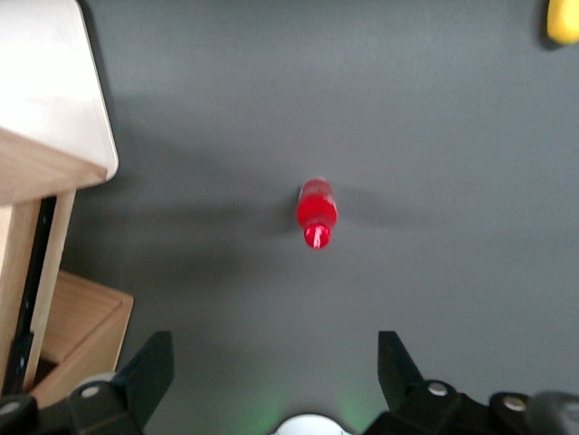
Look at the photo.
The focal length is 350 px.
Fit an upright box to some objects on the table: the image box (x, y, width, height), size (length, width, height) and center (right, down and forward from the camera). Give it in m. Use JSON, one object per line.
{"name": "red bottle", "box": [297, 178, 40, 71], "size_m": [0.044, 0.042, 0.190], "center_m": [0.035, -0.019, 0.456]}

